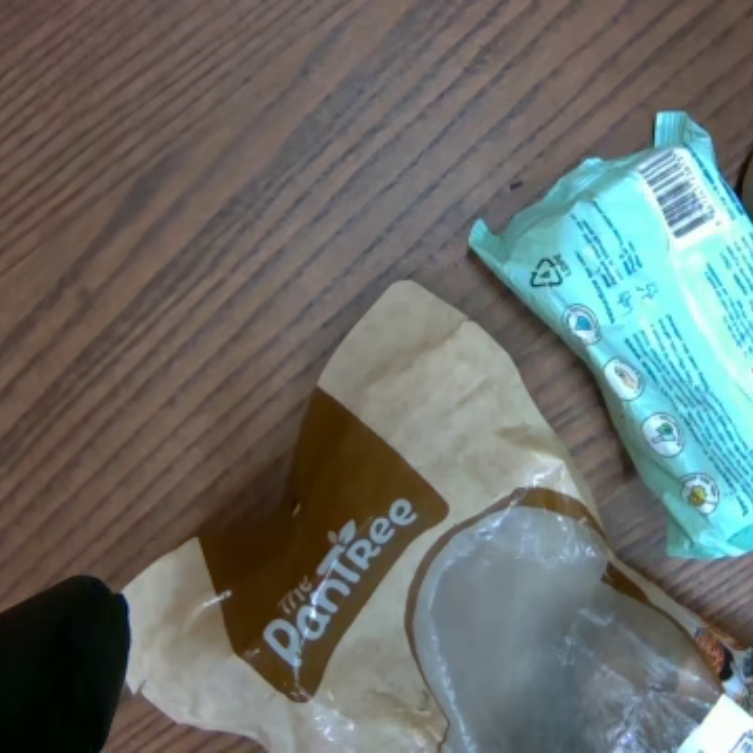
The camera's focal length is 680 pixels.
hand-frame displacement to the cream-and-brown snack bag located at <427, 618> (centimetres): left: 0.5, down: 8.6, forward: 8.4
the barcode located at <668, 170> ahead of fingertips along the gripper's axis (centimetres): 13.7
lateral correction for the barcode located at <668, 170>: right
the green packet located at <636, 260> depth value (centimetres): 19.8
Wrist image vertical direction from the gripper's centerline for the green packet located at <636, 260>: up
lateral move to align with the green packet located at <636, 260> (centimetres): right: 5.6
